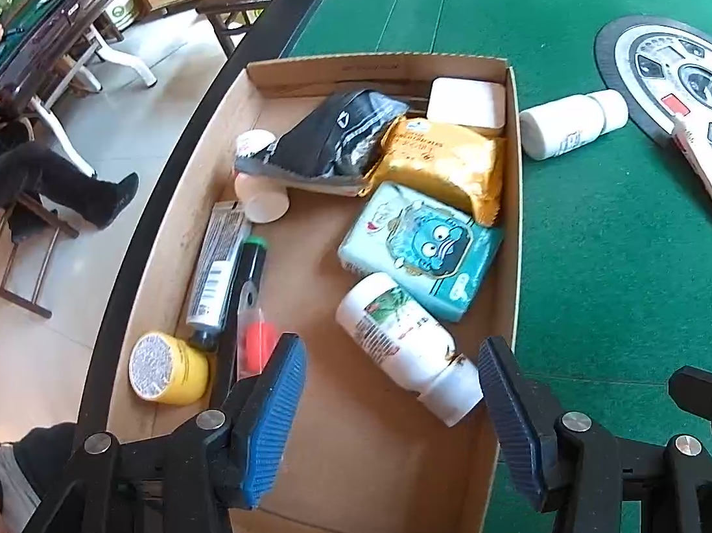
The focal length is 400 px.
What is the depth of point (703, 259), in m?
0.195
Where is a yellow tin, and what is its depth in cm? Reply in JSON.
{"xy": [166, 368], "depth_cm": 18.1}
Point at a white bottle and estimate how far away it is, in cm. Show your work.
Location: (406, 339)
Edges: (352, 288), (472, 408)
Size in the image = sqrt((472 - 352)^2 + (408 - 288)^2) = 170 px
True size: about 8.0 cm
Depth = focal length * true size / size in the image = 400 * 8.0 / 170 = 18.8 cm
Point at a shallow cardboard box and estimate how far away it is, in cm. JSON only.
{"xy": [510, 216], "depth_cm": 20.0}
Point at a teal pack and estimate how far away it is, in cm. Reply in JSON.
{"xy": [428, 249], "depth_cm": 20.3}
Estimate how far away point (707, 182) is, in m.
0.206
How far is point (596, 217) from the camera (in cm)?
22.5
